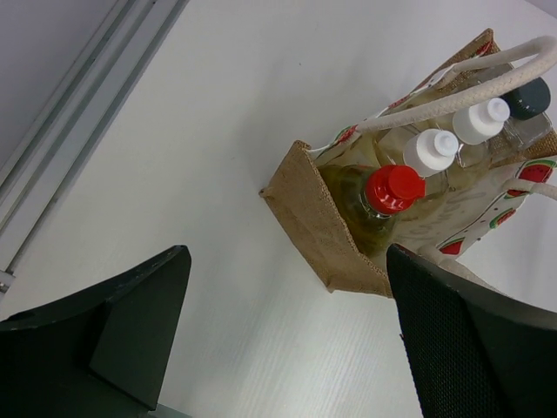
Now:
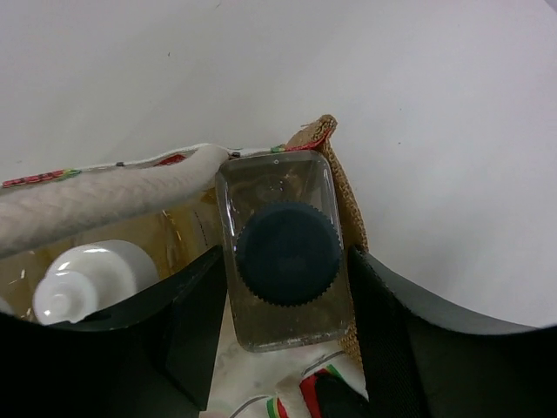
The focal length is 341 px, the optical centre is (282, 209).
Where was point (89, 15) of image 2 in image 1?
[240, 55]
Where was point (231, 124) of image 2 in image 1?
[353, 99]
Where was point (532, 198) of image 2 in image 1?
hidden
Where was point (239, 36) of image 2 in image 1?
[334, 45]
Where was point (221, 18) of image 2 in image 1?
[319, 37]
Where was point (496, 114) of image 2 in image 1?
hidden
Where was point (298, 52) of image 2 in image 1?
[372, 46]
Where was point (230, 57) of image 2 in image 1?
[334, 59]
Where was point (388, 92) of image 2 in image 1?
[429, 56]
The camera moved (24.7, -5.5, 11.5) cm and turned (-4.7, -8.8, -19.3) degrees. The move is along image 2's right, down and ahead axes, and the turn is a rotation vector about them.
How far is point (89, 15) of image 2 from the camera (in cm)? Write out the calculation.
In image 1: (240, 55)
Lens distortion: small
Corrected for the turn = (240, 55) rotated by (4.7, 8.8, 19.3) degrees = (351, 23)
Shift in x = 351 - 89 = 262 px
Pixels from centre = 351 - 282 = 69 px
Depth = (focal length * move right - pixels from centre * move ahead) / shift = (341 * 24.7 - 69 * 11.5) / 262 = (8422.7 - 793.5) / 262 = 7629.2 / 262 = 29.1 cm
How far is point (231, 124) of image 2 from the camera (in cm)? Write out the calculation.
In image 1: (353, 99)
Lens distortion: small
Corrected for the turn = (353, 99) rotated by (4.7, 8.8, 19.3) degrees = (453, 102)
Shift in x = 453 - 231 = 222 px
Pixels from centre = 453 - 282 = 171 px
Depth = (focal length * move right - pixels from centre * move ahead) / shift = (341 * 24.7 - 171 * 11.5) / 222 = (8422.7 - 1966.5) / 222 = 6456.2 / 222 = 29.1 cm
